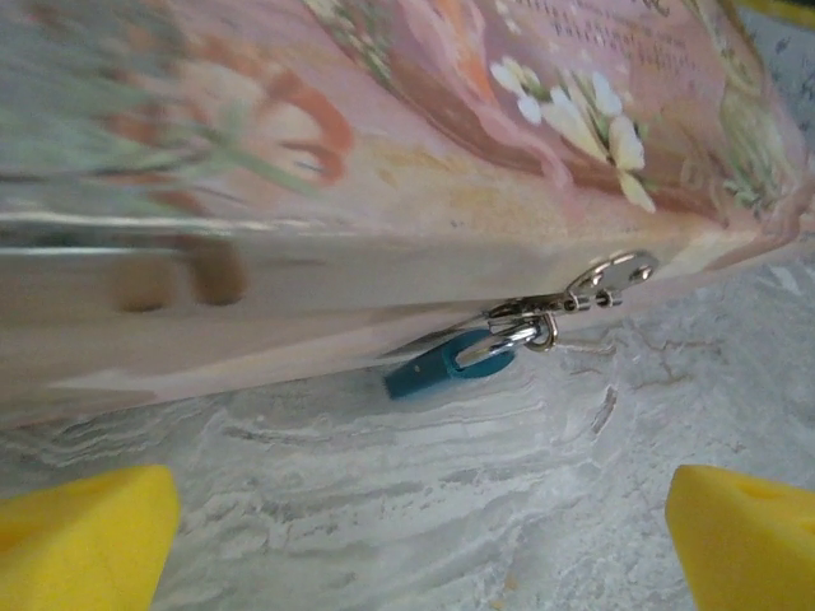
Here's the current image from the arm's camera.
Ignoring left-right and up-down, how far ahead of the fingers along the tool axis is the tiny blue-and-silver metal padlock at 448,365?
A. 1.3 in
B. 0.6 in
C. 0.3 in
D. 0.1 in
A.
What lateral correction lines the TCP up with the tiny blue-and-silver metal padlock at 448,365 in inches?
right: 0.3 in
I'm the arm. In my wrist camera, how far is the tiny blue-and-silver metal padlock at 448,365 above or below where I'm pointing in inches?
up: 0.3 in
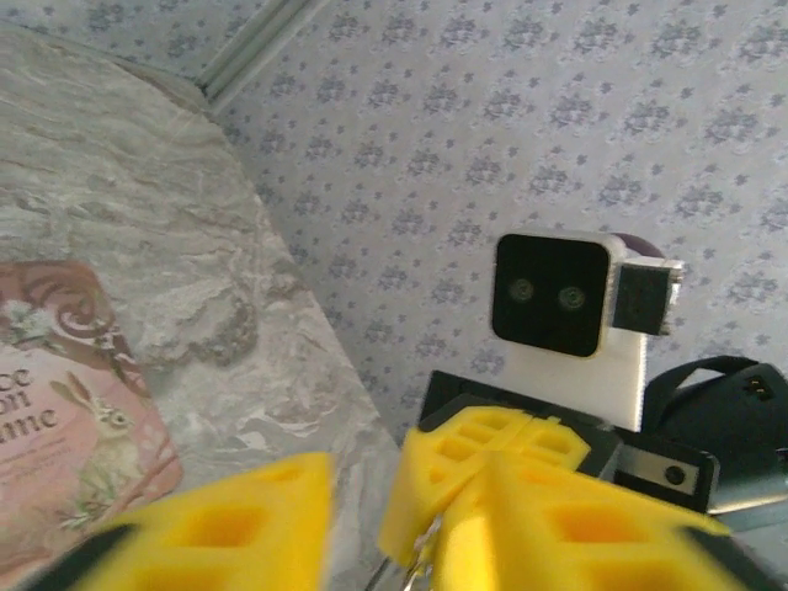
Ignoring left-right and up-down, how far ahead of the fingers along the tool axis is the flat pink picture box at 75,426?
A. 2.2 in
B. 3.1 in
C. 6.2 in
D. 4.4 in
C.
What lateral correction lines the TCP up with the flat pink picture box at 75,426?
A. left: 7.9 in
B. right: 7.9 in
A.
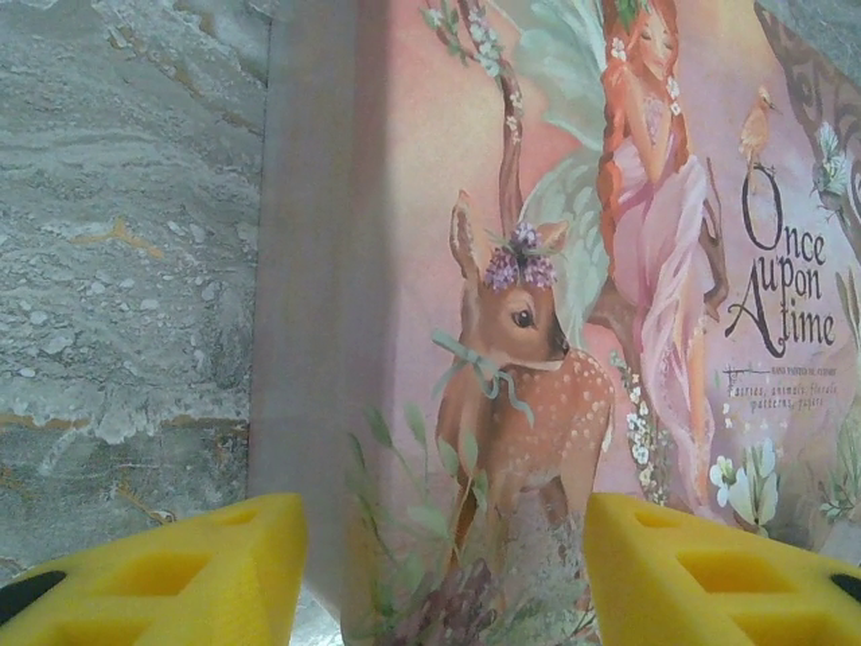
Ignoring left-right and up-down, how far ahead of the fingers along the tool axis is the flat pink box at 565,269?
A. 1.3 in
B. 6.1 in
C. 2.9 in
D. 0.6 in
A.
What lateral correction lines the TCP up with the flat pink box at 565,269?
A. left: 1.0 in
B. right: 1.0 in
B.
